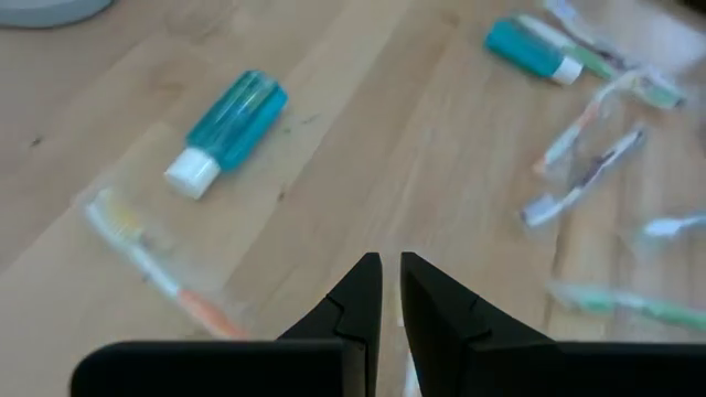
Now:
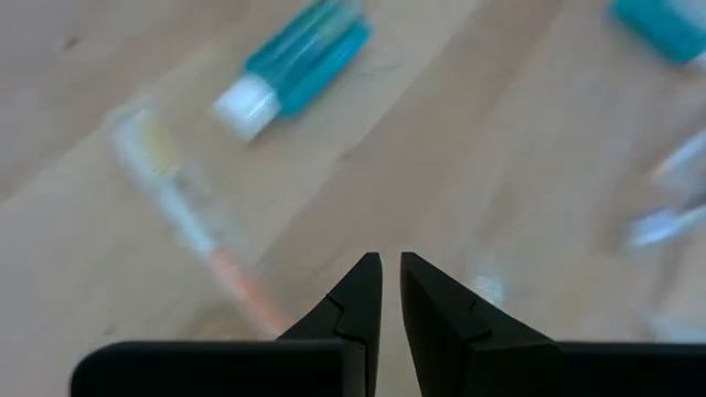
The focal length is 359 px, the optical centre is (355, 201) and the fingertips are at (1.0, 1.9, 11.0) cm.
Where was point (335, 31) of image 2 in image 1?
[259, 98]
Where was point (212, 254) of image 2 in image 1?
[179, 293]
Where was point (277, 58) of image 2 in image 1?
[212, 130]
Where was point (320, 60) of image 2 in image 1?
[247, 125]
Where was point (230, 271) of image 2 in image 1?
[196, 304]
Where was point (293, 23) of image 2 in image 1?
[223, 99]
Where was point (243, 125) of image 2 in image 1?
[191, 186]
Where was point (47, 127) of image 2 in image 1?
[23, 214]
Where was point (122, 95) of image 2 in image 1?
[86, 178]
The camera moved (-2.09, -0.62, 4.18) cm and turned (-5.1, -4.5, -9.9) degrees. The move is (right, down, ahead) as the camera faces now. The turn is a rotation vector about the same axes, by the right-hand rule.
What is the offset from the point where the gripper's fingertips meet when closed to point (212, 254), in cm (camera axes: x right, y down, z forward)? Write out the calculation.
Match in image 1: (179, 293)
Lens distortion: small
Without the rotation = (179, 293) rotated by (5.1, 4.5, 9.9) degrees = (205, 230)
Parallax in y = 230 - 254 = -24 px
Pixels from centre = 230 - 201 = 29 px
Depth = (focal length * move down - pixels from centre * move ahead) / parallax = (359 * (-0.62) - 29 * 4.18) / (-24) = (-222.58 - 121.22) / (-24) = -343.8 / (-24) = 14.3 cm
Right of the camera = (x - centre x) * depth / focal length = (212 - 355) * 14.3 / 359 = -5.7 cm
Down from the camera = (y - centre y) * depth / focal length = (254 - 201) * 14.3 / 359 = 2.1 cm
Offset = (right, down, depth) - fingertips = (-5.7, 2.1, 14.3) - (1.0, 1.9, 11.0) = (-6.7, 0.2, 3.3) cm
Is that point where the fingertips would close? no
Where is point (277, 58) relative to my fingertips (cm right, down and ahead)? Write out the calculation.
Match in image 1: (212, 130)
Lens distortion: small, but the parallax is too slight for a reliable depth
Depth by eye: about 16.6 cm
Right of the camera = (x - centre x) * depth / focal length = (277 - 355) * 16.6 / 359 = -3.6 cm
Down from the camera = (y - centre y) * depth / focal length = (58 - 201) * 16.6 / 359 = -6.6 cm
Offset = (right, down, depth) - fingertips = (-3.6, -6.6, 16.6) - (1.0, 1.9, 11.0) = (-4.6, -8.5, 5.6) cm
Is that point where the fingertips would close? no
